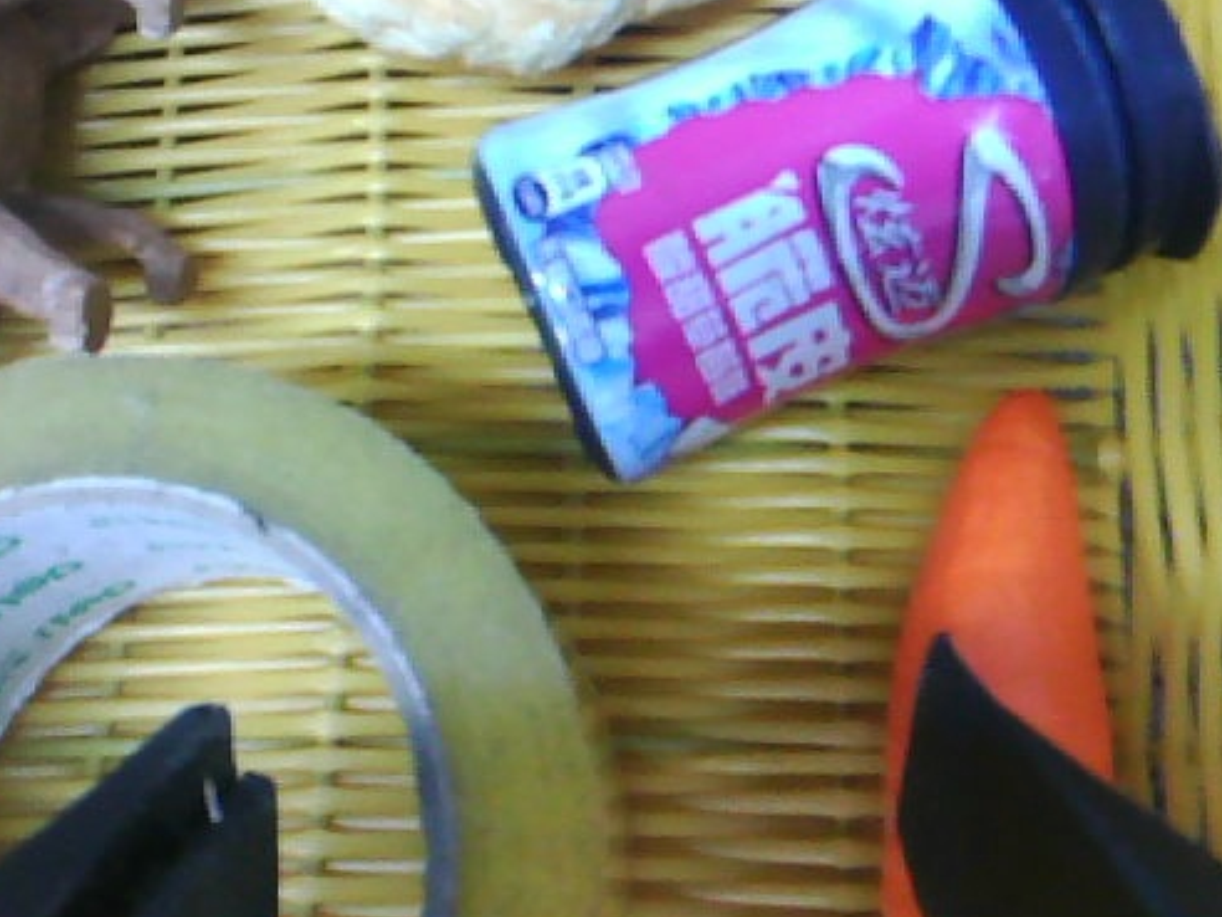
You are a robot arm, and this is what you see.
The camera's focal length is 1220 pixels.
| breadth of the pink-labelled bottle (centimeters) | 4.4 |
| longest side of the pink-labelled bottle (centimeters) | 8.0 |
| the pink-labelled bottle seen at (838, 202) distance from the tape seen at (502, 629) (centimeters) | 6.3 |
